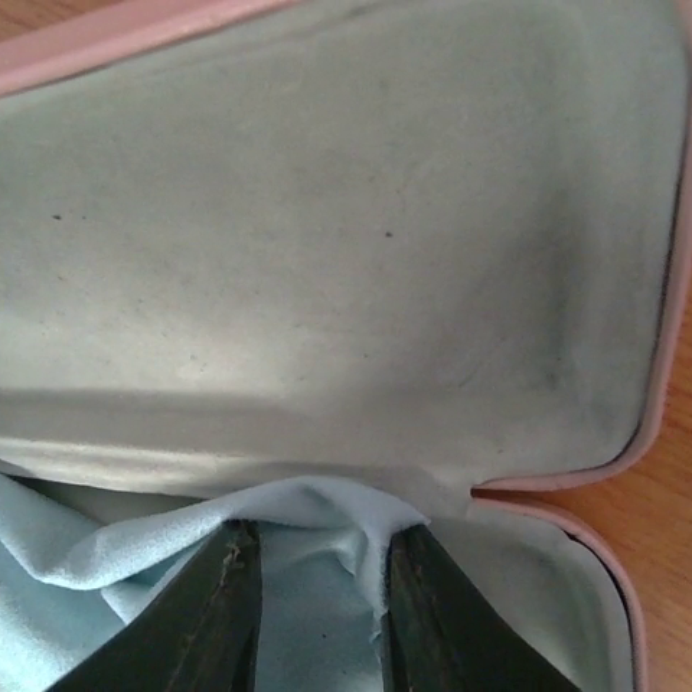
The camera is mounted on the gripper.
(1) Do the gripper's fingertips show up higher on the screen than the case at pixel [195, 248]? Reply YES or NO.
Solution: NO
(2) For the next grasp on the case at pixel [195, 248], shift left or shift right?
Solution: left
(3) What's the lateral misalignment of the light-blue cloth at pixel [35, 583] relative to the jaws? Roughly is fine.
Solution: 6cm to the left
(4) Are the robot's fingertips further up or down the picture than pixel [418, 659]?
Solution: up
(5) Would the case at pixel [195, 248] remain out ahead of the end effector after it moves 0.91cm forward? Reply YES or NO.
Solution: YES
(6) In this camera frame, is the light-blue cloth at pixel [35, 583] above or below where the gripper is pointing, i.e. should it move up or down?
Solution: down
